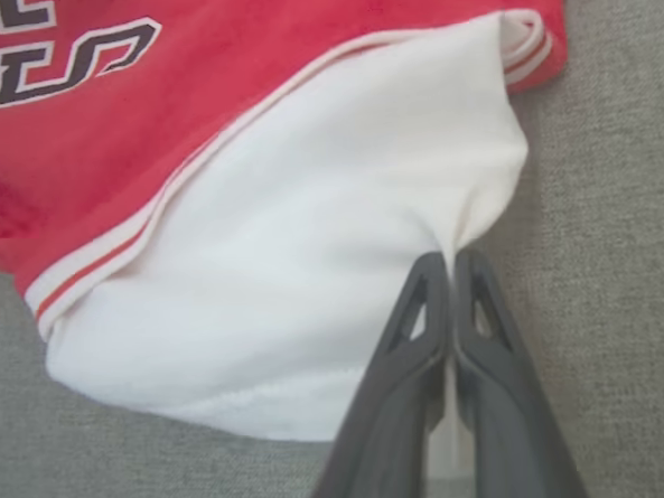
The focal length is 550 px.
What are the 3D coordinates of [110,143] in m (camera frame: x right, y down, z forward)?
(-0.067, -0.033, 0.191)

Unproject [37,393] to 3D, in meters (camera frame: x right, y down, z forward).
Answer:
(-0.085, 0.043, 0.185)

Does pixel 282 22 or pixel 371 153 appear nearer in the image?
pixel 371 153

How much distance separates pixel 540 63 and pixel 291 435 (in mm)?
110

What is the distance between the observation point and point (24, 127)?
0.215 metres

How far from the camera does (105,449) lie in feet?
0.545

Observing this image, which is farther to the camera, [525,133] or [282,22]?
[282,22]

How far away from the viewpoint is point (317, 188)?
5.49 inches

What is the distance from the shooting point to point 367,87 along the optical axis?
131 millimetres

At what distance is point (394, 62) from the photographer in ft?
0.426

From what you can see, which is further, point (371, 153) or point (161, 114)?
point (161, 114)

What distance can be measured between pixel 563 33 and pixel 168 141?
0.121m

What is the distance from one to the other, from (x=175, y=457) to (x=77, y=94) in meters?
0.126

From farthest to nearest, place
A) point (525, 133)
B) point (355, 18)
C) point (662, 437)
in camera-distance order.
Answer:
point (355, 18)
point (525, 133)
point (662, 437)

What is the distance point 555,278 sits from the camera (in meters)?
0.112

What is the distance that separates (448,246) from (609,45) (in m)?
0.068

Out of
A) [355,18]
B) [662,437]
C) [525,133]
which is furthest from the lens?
[355,18]

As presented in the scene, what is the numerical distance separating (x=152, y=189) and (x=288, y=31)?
6.1 centimetres

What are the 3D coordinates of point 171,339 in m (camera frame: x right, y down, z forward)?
(-0.038, 0.022, 0.148)

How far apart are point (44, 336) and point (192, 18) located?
0.348ft

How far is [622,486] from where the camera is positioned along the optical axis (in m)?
0.097

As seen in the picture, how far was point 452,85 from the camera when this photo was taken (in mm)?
126

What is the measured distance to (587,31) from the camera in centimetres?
13.0
